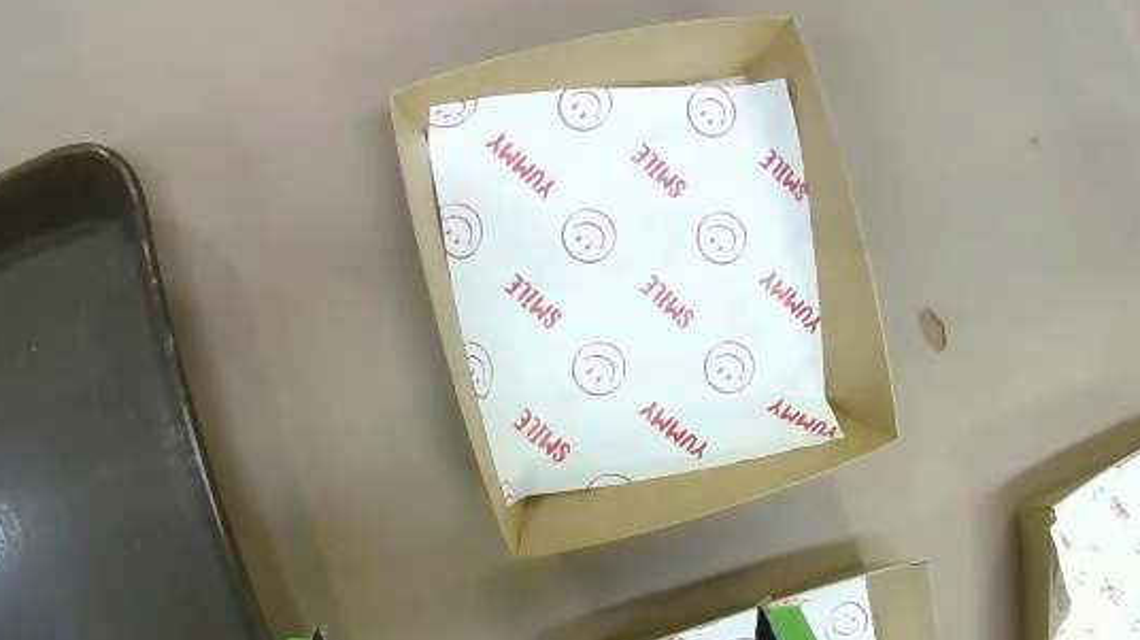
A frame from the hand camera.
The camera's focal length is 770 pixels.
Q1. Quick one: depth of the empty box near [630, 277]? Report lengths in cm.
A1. 25.6 cm.

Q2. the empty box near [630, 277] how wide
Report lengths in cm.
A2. 13.8 cm.

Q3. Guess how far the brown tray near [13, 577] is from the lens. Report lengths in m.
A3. 0.236 m.

